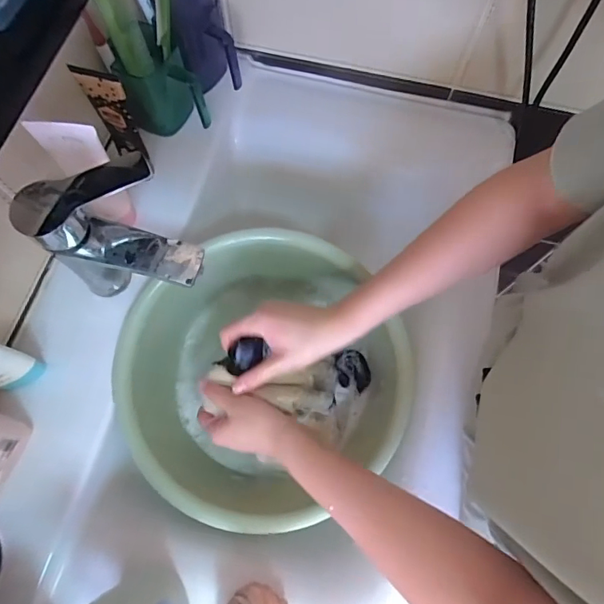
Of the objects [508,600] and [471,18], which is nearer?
[508,600]

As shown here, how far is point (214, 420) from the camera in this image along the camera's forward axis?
0.435 metres

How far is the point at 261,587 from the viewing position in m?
0.400

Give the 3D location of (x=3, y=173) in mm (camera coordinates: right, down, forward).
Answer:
(-276, -119, 407)

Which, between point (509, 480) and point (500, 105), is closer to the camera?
point (509, 480)

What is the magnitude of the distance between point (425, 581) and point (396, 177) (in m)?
0.476

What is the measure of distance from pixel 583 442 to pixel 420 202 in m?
0.424

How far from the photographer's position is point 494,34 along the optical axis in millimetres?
502

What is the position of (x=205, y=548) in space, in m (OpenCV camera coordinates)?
(-0.095, 0.244, 0.436)

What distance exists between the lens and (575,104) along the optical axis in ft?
1.784

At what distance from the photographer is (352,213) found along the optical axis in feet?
2.073

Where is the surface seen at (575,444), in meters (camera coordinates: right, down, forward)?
(0.157, 0.082, 0.253)

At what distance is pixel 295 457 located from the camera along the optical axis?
37.6cm

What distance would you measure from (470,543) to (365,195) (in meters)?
0.442

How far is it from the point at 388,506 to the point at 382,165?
17.23 inches

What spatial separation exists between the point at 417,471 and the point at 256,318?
0.228 m

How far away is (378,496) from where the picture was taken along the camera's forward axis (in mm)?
358

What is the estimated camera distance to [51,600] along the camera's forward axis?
41.0 centimetres

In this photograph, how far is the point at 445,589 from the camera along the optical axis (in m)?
0.305

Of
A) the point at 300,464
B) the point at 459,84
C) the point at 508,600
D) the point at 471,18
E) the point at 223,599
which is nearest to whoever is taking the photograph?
the point at 508,600

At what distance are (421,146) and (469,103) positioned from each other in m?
0.081

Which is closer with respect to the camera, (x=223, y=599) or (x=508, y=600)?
(x=508, y=600)

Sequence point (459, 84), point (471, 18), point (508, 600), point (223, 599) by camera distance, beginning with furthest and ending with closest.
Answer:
point (459, 84) > point (471, 18) > point (223, 599) > point (508, 600)
